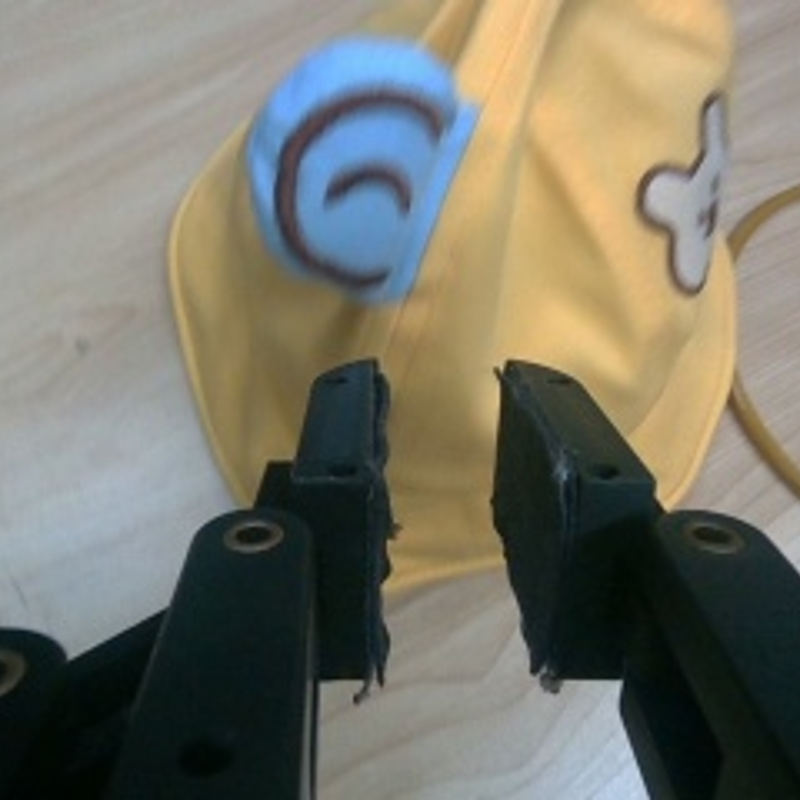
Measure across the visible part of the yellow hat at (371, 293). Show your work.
Actual size: about 18.8 cm
Edges: (175, 296), (731, 289)
Apparent size = sqrt((731 - 175)^2 + (296 - 289)^2) = 556 px
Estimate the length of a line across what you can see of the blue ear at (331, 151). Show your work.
Actual size: about 3.6 cm
Edges: (258, 123), (445, 195)
Apparent size = sqrt((445 - 258)^2 + (195 - 123)^2) = 200 px
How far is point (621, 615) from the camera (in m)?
0.080
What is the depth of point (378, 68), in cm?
11.7
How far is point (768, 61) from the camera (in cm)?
31.1
